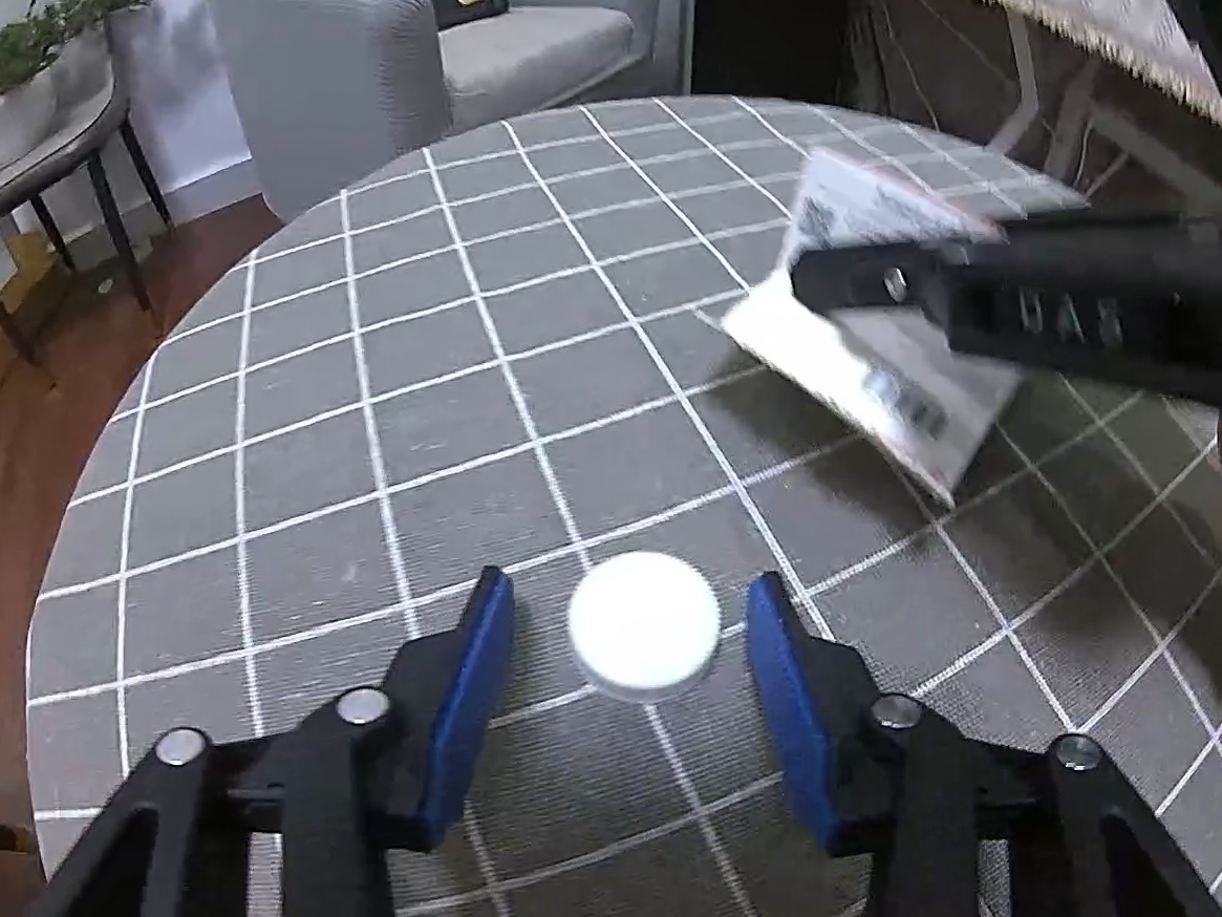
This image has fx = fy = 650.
1. With a barrier placed midway between the wrapper at column 884, row 378 and the white round cap at column 645, row 621, which side of it in the image, right or left, would the arm reach to grab the white round cap at column 645, row 621?
left
2. From the camera's view, is the claim 'the wrapper at column 884, row 378 is not right of the white round cap at column 645, row 621' mistaken?
yes
